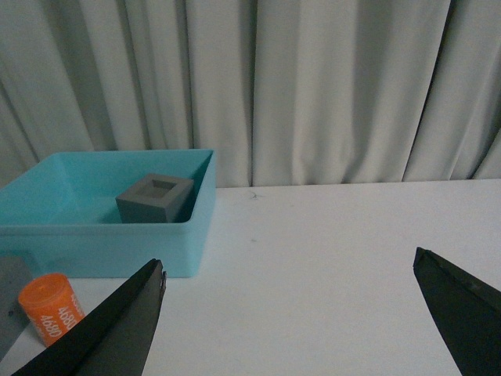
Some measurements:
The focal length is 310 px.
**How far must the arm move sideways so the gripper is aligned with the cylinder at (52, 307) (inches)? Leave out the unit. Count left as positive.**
+8.6

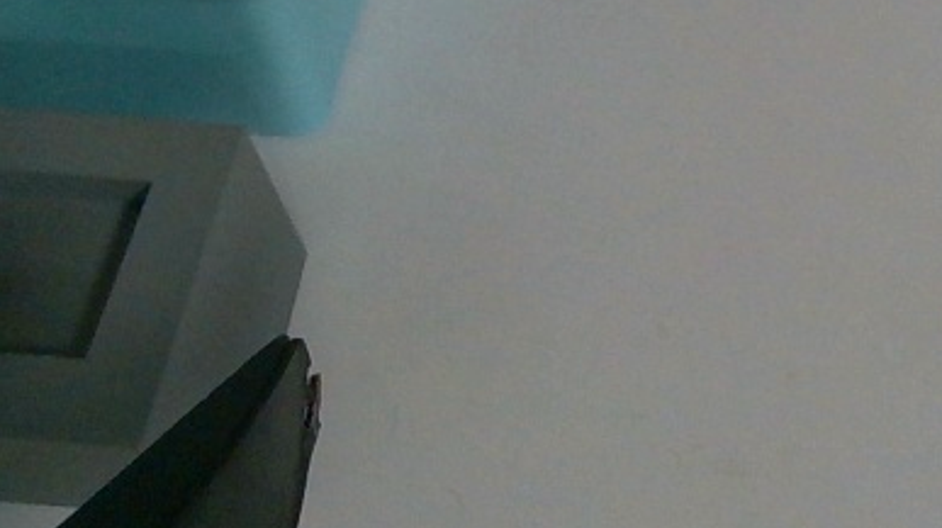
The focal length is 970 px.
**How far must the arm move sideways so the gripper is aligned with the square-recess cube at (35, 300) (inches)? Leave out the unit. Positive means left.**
+5.8

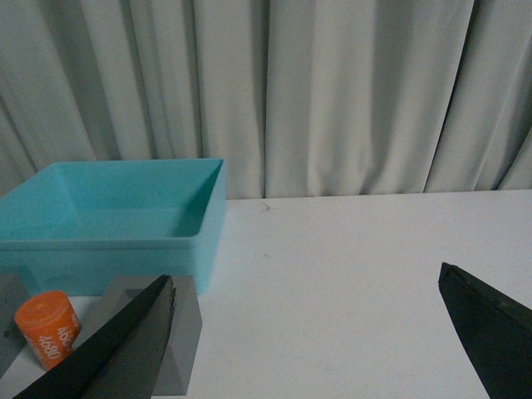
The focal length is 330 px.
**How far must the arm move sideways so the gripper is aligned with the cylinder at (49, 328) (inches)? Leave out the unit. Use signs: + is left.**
+8.7

